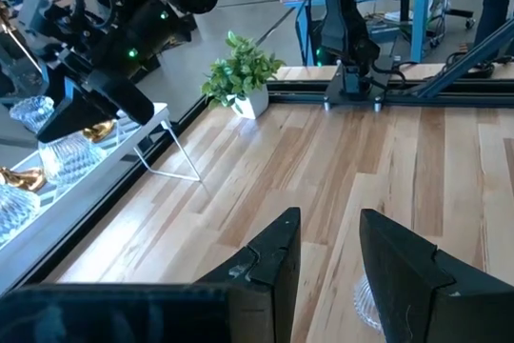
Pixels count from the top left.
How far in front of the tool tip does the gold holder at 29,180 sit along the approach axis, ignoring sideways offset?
24.3 cm
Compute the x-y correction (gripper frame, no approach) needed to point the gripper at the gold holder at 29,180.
34.0 cm to the left, then 7.7 cm down
